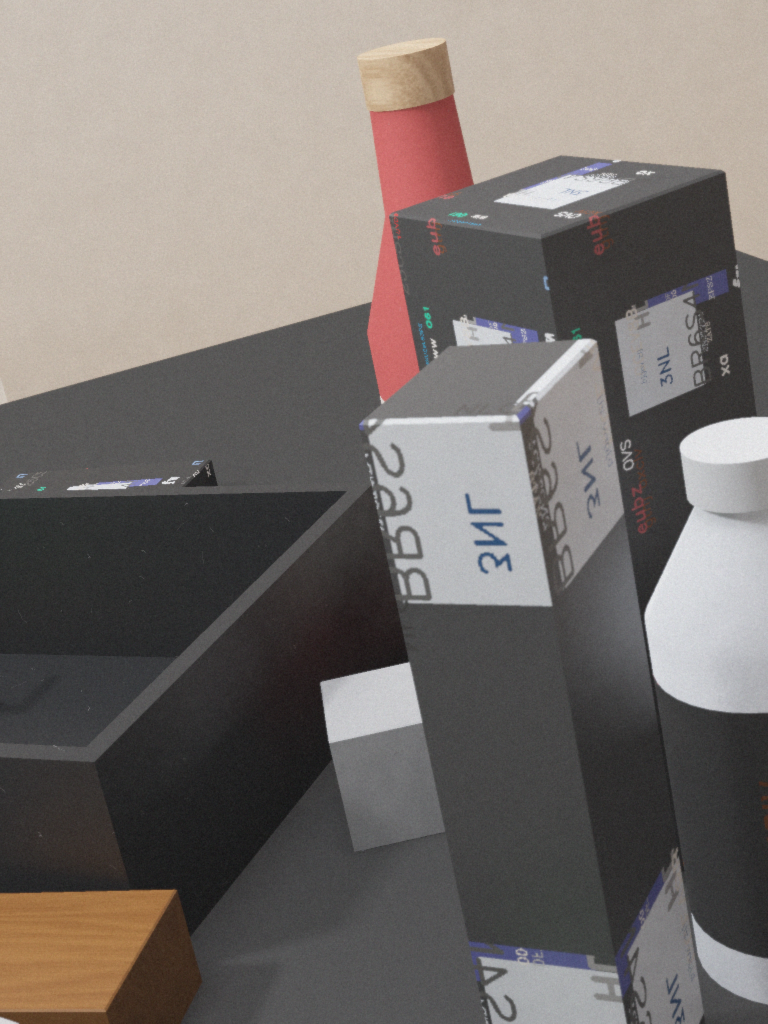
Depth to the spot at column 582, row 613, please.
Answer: about 0.39 m
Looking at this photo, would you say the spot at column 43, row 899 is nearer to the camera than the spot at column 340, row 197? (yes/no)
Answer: yes
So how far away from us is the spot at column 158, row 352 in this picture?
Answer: about 3.85 m
